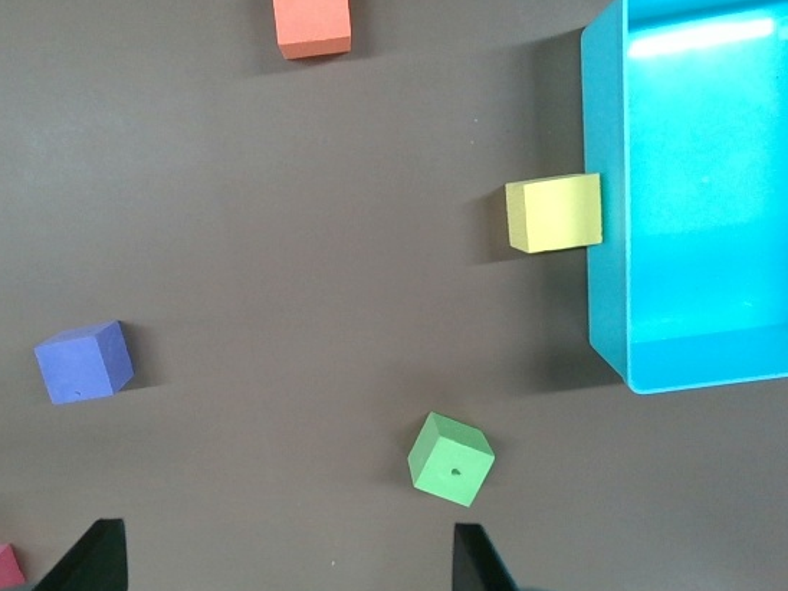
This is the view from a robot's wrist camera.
For the block near (450, 459), what's the left/right correction for the gripper in millimetres? No need to be exact. Use a full sentence.
Answer: Compared with the fingertips, the block near (450, 459) sits off to the side by 128 millimeters right.
How far ahead of the fingertips is the block near (450, 459), measured along the gripper's pointing direction in millimetres? No need to be exact. Use a full sentence.
Answer: Along the gripper's pointing direction, the block near (450, 459) lies ahead of the fingertips by 356 millimeters.
